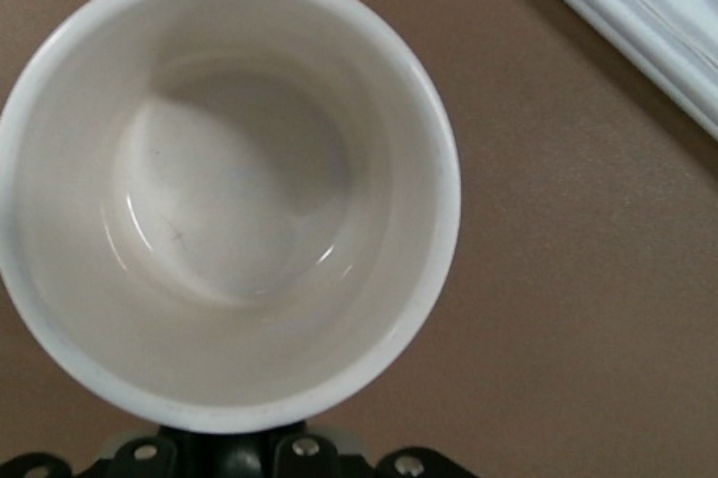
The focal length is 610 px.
- Looking at the picture, what's the actual width of the cup? [centimeters] Digits only.
= 10.0
